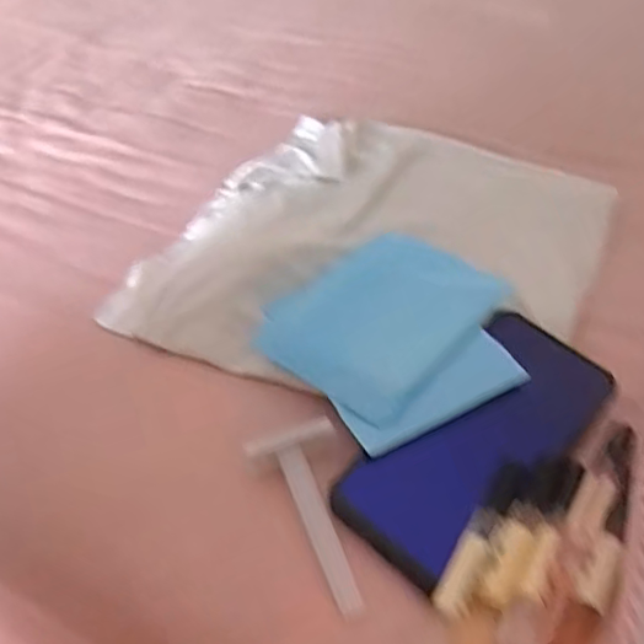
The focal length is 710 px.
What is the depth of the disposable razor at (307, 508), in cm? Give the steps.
Edges: (258, 437), (362, 610)
Physical size parallel to the image plane ~ 9.7 cm
Size in the image = sqrt((362 - 258)**2 + (610 - 437)**2) = 202 px
Depth = focal length * physical size / size in the image = 710 * 9.7 / 202 = 34.1 cm
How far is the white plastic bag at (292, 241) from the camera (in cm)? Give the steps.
Edges: (96, 320), (616, 195)
Physical size parallel to the image plane ~ 35.1 cm
Size in the image = sqrt((616 - 96)**2 + (320 - 195)**2) = 535 px
Depth = focal length * physical size / size in the image = 710 * 35.1 / 535 = 46.6 cm
